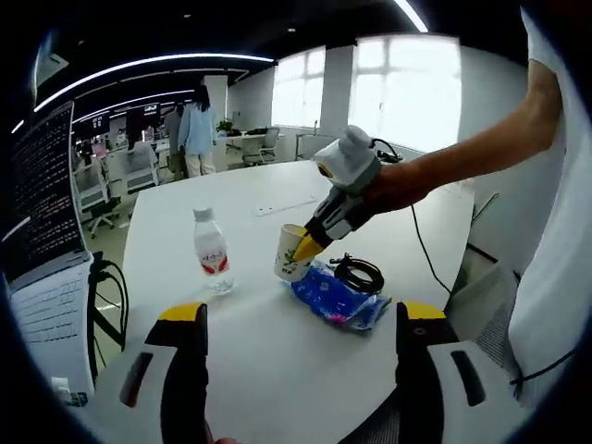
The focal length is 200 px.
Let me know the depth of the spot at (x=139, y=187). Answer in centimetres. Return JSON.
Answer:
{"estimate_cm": 175.2}
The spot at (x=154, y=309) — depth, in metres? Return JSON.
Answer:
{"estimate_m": 0.264}
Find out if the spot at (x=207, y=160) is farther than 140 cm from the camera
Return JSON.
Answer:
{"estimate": true}
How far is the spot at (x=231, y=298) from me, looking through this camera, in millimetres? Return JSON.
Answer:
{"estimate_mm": 327}
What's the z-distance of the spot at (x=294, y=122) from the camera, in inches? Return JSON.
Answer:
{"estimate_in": 155.3}
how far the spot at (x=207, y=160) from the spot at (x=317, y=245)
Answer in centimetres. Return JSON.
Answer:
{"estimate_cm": 253.8}
